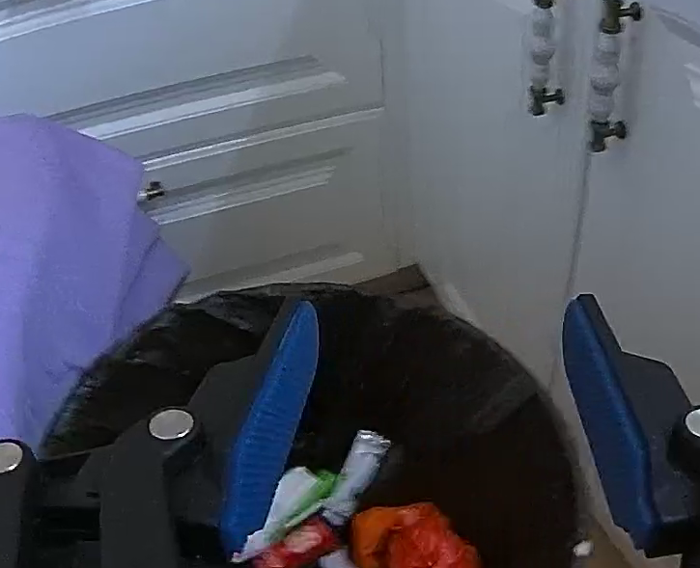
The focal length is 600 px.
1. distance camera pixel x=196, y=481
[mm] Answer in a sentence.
Pixel x=196, y=481 lies at roughly 76 mm from the camera.
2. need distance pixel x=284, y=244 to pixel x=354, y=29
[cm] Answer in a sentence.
The estimated distance from pixel x=354, y=29 to pixel x=284, y=244 is 34.9 cm.
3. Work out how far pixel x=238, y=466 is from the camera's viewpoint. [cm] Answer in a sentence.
From the lens, pixel x=238, y=466 is about 7.8 cm away.
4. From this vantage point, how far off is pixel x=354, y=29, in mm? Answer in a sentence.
From the viewpoint of this photo, pixel x=354, y=29 is 724 mm away.
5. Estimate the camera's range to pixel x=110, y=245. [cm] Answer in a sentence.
In camera coordinates, pixel x=110, y=245 has a depth of 39.6 cm.
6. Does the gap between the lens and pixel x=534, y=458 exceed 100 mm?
yes
